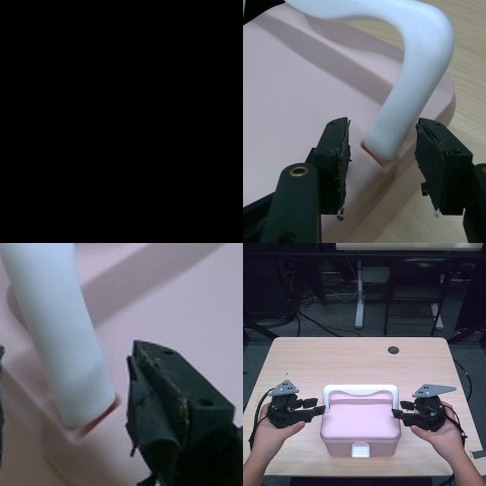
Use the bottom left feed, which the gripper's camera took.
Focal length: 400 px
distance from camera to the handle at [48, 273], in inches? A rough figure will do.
approximately 5 inches
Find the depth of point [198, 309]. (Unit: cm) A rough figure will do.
approximately 20 centimetres
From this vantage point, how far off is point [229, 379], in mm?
approximately 183 millimetres
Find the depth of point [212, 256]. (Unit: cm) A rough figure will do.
approximately 22 centimetres
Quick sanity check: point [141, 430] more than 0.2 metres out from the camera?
no
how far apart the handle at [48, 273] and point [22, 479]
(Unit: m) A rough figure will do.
approximately 0.10 metres
